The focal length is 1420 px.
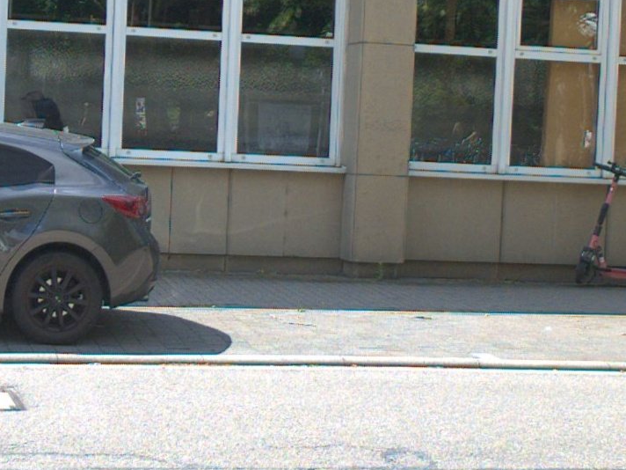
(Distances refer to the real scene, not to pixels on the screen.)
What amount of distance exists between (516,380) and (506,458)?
2497mm

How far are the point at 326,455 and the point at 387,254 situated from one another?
7.38 metres

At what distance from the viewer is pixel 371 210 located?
1421 cm

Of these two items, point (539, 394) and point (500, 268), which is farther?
point (500, 268)

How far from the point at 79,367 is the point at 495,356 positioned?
314cm

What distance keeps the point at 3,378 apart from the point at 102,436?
1.79 metres

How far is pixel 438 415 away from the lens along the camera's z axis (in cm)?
814

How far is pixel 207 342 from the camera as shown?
33.5ft

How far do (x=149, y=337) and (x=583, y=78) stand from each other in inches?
275

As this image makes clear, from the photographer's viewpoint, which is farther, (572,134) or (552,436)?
(572,134)

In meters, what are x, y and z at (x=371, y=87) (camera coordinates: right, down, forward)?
(0.57, -1.39, 14.13)

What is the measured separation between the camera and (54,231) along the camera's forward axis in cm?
967

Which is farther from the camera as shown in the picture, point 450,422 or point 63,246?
point 63,246

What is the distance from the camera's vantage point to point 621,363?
1050cm

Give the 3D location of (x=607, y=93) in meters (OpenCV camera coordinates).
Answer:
(3.10, -1.43, 15.42)

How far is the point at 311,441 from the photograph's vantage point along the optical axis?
7263 millimetres

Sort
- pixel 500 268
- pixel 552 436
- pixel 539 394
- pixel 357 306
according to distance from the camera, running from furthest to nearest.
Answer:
pixel 500 268
pixel 357 306
pixel 539 394
pixel 552 436

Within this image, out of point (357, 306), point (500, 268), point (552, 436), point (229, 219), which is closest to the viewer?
point (552, 436)

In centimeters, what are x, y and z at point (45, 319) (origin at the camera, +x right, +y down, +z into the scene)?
(-186, 56, 980)

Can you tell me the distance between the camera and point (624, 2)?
15392mm

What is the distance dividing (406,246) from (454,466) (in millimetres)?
7623

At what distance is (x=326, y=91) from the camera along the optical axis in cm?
1562

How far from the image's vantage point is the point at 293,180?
1433 centimetres
